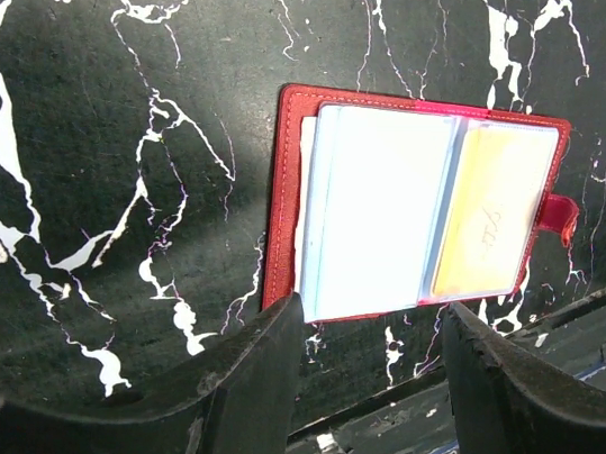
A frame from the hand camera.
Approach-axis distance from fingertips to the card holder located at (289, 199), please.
60 millimeters

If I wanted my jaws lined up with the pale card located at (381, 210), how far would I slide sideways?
Right 4 millimeters

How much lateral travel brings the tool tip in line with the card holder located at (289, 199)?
Left 33 millimeters

